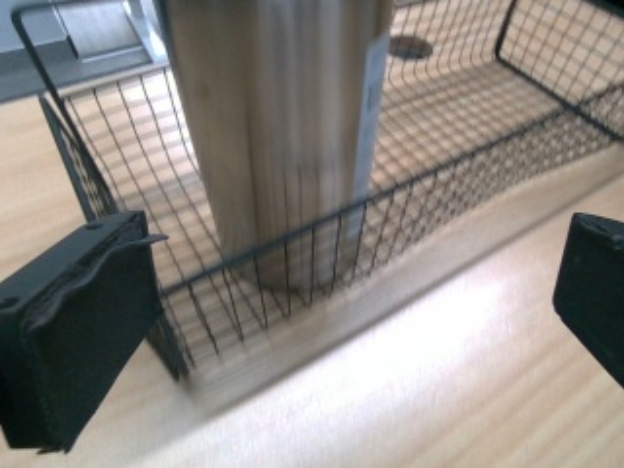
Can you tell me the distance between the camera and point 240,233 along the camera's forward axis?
20.6 cm

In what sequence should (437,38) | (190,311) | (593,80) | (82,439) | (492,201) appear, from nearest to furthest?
(82,439), (190,311), (492,201), (593,80), (437,38)

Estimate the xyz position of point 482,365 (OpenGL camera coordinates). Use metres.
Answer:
(0.089, -0.069, -0.216)

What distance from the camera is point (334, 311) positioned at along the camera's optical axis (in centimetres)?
23.6

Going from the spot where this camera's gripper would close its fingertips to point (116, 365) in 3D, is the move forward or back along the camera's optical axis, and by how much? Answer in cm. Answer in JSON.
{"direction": "back", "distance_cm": 3.5}

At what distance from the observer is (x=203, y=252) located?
0.26 metres

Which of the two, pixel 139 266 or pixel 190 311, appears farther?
pixel 190 311

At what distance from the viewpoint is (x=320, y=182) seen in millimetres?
178

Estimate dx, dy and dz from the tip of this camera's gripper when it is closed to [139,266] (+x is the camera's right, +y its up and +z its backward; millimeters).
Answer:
(-48, -4, 27)

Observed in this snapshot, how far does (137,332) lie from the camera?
0.08 m

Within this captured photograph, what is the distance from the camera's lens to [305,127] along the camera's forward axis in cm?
15.5

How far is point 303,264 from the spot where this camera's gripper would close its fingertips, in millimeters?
112

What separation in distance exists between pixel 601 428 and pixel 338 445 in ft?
0.42

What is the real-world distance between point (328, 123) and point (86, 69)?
1633 mm

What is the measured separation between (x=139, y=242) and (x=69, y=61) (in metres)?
1.75

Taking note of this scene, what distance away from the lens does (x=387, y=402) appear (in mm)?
206

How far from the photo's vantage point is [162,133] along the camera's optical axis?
32.6cm

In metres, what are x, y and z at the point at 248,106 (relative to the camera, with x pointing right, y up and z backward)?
(-0.022, 0.044, -0.148)

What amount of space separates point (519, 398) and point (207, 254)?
188 millimetres

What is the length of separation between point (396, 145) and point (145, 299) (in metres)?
0.27

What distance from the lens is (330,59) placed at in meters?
0.14

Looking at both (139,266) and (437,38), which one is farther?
(437,38)

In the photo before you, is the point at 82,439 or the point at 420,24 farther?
the point at 420,24

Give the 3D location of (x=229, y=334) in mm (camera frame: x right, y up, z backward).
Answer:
(-44, -54, -227)

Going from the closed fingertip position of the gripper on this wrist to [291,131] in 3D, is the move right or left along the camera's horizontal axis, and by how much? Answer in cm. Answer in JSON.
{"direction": "left", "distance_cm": 2.2}

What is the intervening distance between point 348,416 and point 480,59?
0.35 meters

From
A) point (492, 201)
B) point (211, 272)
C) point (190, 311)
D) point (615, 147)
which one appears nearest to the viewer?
point (211, 272)
